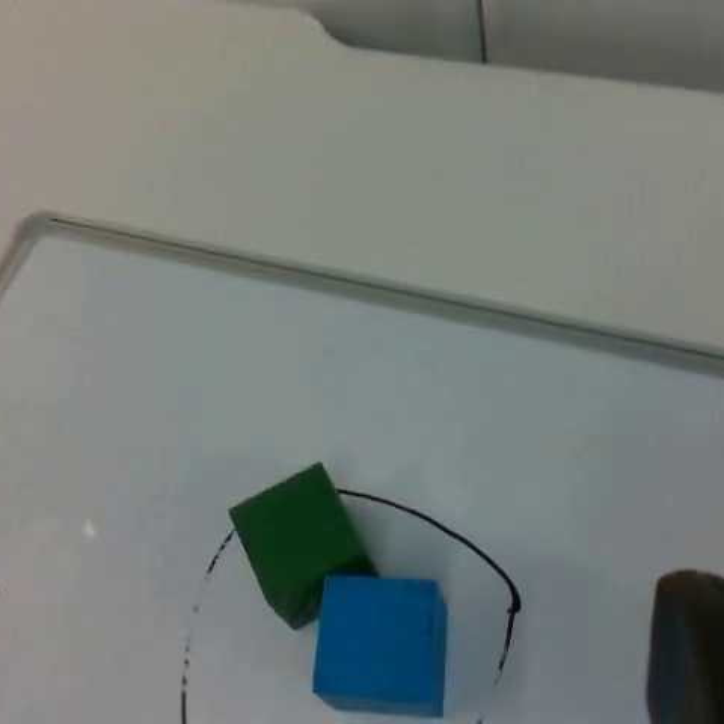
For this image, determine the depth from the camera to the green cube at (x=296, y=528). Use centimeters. 41.7 cm
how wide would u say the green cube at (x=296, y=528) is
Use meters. 0.048 m
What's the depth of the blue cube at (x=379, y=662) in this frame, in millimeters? 383 mm
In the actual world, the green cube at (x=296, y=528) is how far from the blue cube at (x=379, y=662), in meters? 0.071 m
